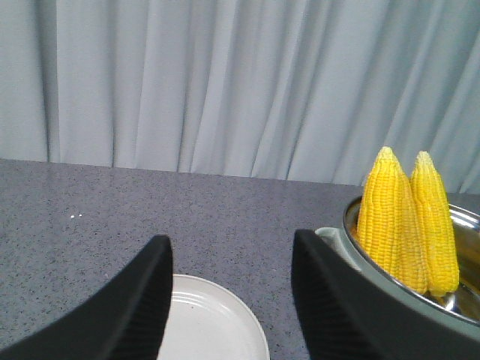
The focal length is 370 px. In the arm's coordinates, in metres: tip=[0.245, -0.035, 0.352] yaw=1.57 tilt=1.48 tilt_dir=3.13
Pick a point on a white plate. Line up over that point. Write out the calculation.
White plate: at (217, 330)
Where the gripper would land: below the image
Offset right in the image ≈ 0.033 m
Offset up in the image ≈ 0.198 m
Image right, in the arm's axes = (cos(yaw), sin(yaw)) = (cos(1.57), sin(1.57)) = (0.001, 1.000)
Image up, in the arm's axes = (-sin(yaw), cos(yaw)) = (-1.000, 0.001)
Move = offset right × image right + offset up × image up = 0.033 × (0.001, 1.000) + 0.198 × (-1.000, 0.001) = (-0.198, 0.033) m
Goal = tip + move = (0.245, -0.035) + (-0.198, 0.033) = (0.047, -0.002) m
Length of the move = √((-0.198)² + 0.033²) = 0.201 m
Already lined up (within 0.02 m)? 0.201 ≥ 0.02, so no
